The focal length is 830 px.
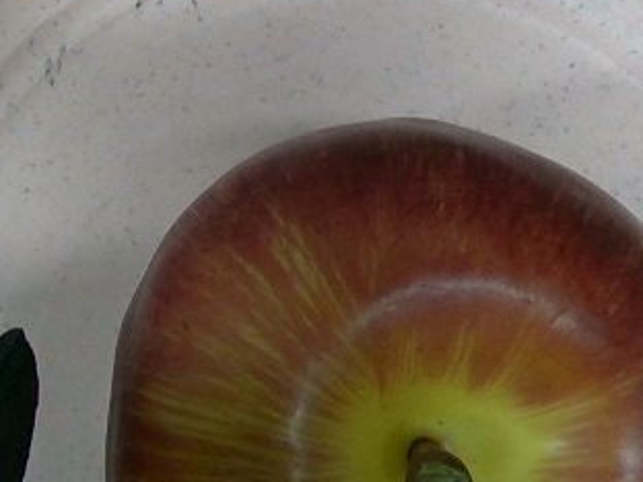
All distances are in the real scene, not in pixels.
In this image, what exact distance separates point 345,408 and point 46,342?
0.086 meters

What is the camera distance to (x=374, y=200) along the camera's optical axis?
0.289 ft

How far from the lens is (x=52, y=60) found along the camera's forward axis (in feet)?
0.505

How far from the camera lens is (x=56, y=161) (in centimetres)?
15.5

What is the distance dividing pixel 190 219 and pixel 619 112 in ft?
0.343

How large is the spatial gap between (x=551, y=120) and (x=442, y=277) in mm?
92

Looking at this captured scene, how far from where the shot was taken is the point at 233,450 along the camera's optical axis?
0.272 feet

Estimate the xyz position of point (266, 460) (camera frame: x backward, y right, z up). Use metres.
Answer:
(-0.083, -0.006, -0.022)

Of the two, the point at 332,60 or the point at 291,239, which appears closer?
the point at 291,239

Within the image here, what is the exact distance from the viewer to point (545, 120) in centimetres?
16.6

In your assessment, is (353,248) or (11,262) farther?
(11,262)

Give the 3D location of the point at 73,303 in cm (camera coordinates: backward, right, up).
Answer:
(-15.3, -4.6, -1.2)

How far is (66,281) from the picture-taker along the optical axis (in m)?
0.153

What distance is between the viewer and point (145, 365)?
90 mm

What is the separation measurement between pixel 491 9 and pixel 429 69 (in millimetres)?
18

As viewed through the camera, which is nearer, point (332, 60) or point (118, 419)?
point (118, 419)

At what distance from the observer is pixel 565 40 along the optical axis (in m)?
0.167

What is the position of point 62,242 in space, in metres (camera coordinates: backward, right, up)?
(-0.154, -0.049, 0.000)

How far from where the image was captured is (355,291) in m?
0.085

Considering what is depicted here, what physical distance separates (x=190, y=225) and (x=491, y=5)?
0.097 m

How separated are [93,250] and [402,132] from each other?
80 mm
